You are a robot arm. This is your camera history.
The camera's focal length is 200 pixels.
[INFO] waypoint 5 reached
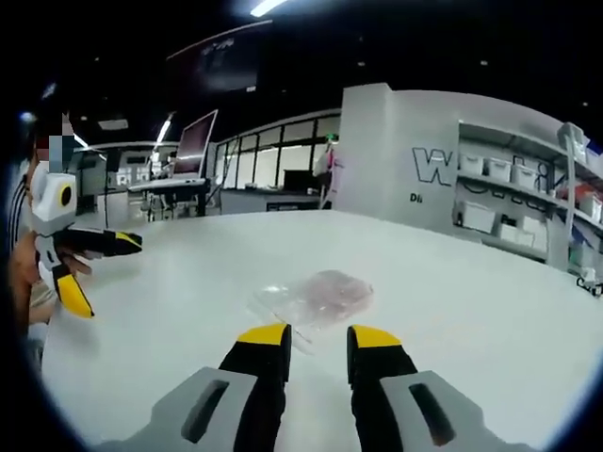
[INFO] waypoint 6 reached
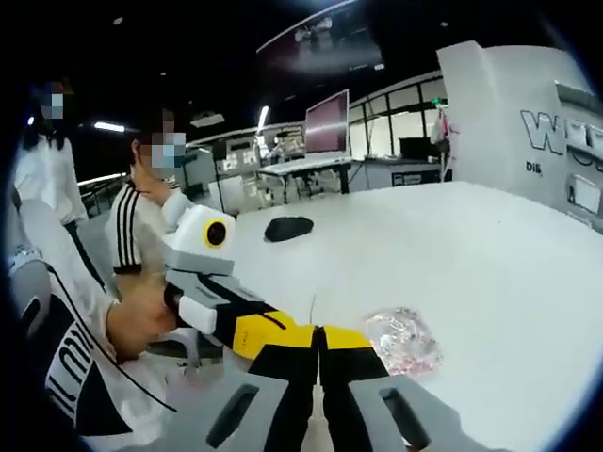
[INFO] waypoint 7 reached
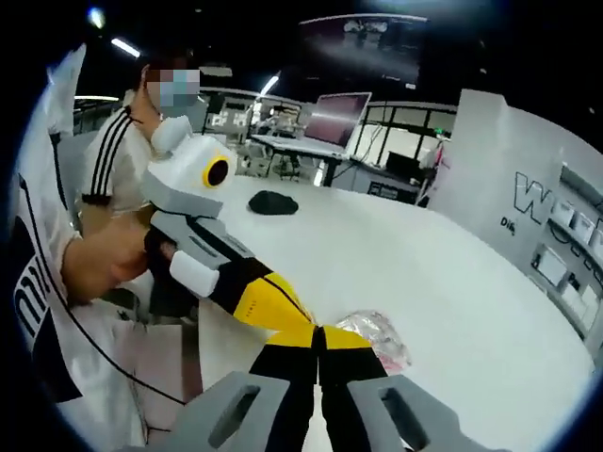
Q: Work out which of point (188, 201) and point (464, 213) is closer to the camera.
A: Point (188, 201), it seems.
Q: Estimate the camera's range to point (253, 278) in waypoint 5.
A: 27.1 centimeters, roughly.
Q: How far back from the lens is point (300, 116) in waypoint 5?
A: That's 385.4 centimeters.
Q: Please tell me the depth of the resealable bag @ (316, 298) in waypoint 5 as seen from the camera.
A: Estimated at 23.6 centimeters.
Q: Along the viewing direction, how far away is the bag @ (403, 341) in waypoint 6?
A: Around 14.8 centimeters.
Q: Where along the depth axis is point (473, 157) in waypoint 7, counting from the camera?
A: I'd say 190.2 centimeters.
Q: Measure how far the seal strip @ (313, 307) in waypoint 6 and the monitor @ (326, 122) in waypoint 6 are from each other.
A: 69.7 centimeters or so.
